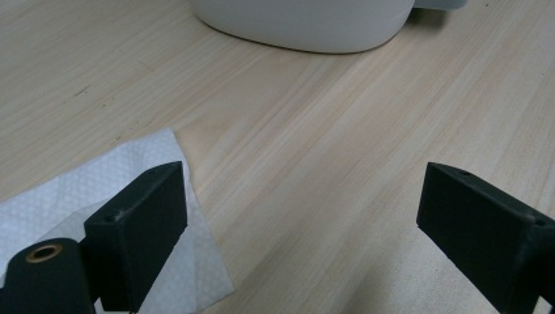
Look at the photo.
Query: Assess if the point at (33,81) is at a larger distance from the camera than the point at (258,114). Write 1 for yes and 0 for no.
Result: 1
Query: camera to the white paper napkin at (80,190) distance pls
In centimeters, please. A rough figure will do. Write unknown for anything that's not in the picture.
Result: 15 cm
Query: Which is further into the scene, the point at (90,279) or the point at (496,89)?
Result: The point at (496,89)
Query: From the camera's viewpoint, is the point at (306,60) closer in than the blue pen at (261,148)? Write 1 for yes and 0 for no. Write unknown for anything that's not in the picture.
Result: unknown
